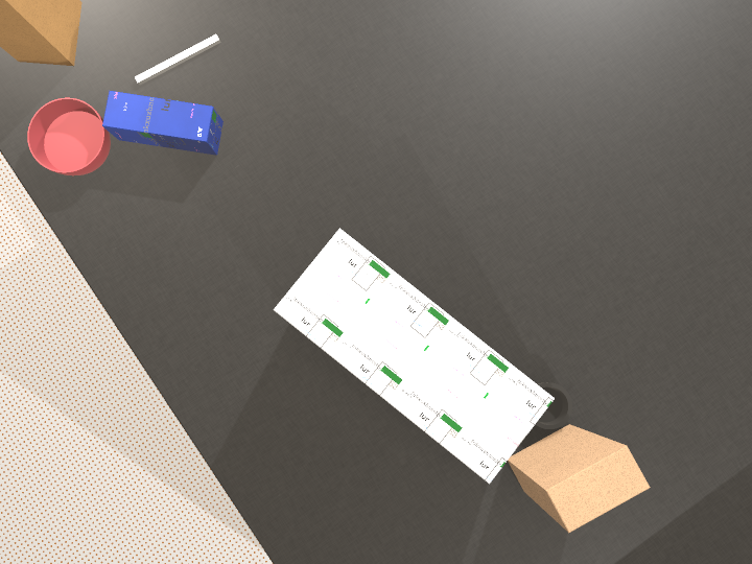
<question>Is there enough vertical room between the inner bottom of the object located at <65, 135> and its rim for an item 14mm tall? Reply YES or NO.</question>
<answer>YES.</answer>
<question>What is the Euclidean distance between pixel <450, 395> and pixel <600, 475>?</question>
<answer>150mm.</answer>
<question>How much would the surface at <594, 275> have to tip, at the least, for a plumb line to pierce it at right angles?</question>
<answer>0°.</answer>
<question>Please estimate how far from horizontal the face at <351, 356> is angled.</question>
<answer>0°.</answer>
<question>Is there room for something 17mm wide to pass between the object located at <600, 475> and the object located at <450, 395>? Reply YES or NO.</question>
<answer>YES.</answer>
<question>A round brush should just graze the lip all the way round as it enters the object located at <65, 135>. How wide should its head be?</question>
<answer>85mm.</answer>
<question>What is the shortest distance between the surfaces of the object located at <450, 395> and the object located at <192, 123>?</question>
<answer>194mm.</answer>
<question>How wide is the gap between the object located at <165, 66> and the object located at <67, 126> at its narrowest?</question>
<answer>60mm.</answer>
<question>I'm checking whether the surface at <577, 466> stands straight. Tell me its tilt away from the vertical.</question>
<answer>0°.</answer>
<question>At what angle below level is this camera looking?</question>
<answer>85°.</answer>
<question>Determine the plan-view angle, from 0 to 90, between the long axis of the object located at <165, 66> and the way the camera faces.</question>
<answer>57°.</answer>
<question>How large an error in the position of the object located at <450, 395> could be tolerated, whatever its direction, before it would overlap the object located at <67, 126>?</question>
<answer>289mm.</answer>
